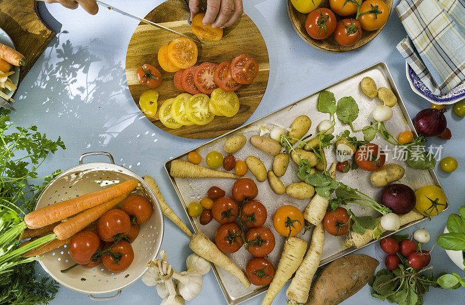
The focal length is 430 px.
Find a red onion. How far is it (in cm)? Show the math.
Location: (430, 122)
Opposite edges: (415, 126), (445, 118)
Apparent size = sqrt((445 - 415)^2 + (126 - 118)^2) = 31 px
Physical size ≈ 5.9 cm
Depth = focal length * physical size / apparent size = 430 * 5.9 / 31 = 81.8 cm
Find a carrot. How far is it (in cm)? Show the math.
Location: (77, 204)
Opposite edges: (25, 223), (138, 182)
Apparent size = sqrt((138 - 25)^2 + (223 - 182)^2) = 120 px
Physical size ≈ 19.0 cm
Depth = focal length * physical size / apparent size = 430 * 19.0 / 120 = 68.1 cm
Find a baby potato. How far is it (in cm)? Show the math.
Location: (387, 174)
Opposite edges: (371, 181), (403, 168)
Apparent size = sqrt((403 - 371)^2 + (181 - 168)^2) = 35 px
Physical size ≈ 6.6 cm
Depth = focal length * physical size / apparent size = 430 * 6.6 / 35 = 81.1 cm
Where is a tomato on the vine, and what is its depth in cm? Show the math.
Location: (321, 23)
Opposite edges: (308, 34), (332, 12)
Apparent size = sqrt((332 - 308)^2 + (34 - 12)^2) = 33 px
Physical size ≈ 6.0 cm
Depth = focal length * physical size / apparent size = 430 * 6.0 / 33 = 78.2 cm
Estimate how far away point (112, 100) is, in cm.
83.3
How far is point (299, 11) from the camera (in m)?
0.81
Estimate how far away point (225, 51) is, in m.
0.81
